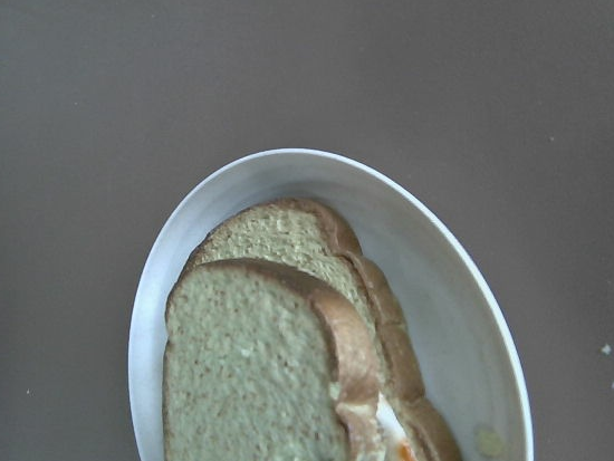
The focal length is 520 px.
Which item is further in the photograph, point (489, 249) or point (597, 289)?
point (489, 249)

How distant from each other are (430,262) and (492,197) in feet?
0.108

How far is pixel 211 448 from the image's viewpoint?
0.162 m

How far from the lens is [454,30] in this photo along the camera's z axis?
0.642 ft

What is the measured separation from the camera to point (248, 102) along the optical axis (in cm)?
26.1

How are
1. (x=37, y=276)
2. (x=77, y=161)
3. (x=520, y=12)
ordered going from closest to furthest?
1. (x=520, y=12)
2. (x=77, y=161)
3. (x=37, y=276)

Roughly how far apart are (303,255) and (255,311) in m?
0.066

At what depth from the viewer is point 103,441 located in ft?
1.104

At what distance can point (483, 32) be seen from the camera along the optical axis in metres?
0.189

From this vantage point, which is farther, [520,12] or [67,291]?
[67,291]

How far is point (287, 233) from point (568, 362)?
0.370 ft

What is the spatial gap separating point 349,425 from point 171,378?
8.0cm

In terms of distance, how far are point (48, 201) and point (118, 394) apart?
15.7 centimetres

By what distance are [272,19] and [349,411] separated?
7.66 inches

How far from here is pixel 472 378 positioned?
7.15 inches

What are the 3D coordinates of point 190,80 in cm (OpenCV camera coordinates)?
(-6.6, -8.4, 28.7)

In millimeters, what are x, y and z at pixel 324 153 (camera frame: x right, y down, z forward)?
(7, -30, 199)

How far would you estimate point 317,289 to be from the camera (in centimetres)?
14.1

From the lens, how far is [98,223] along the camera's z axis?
342 mm

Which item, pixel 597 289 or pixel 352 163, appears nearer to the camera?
pixel 597 289

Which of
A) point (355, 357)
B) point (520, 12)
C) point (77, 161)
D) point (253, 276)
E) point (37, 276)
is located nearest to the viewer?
point (355, 357)

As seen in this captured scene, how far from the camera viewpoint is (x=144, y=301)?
0.271 metres

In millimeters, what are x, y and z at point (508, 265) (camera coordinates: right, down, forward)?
(71, 12, 184)
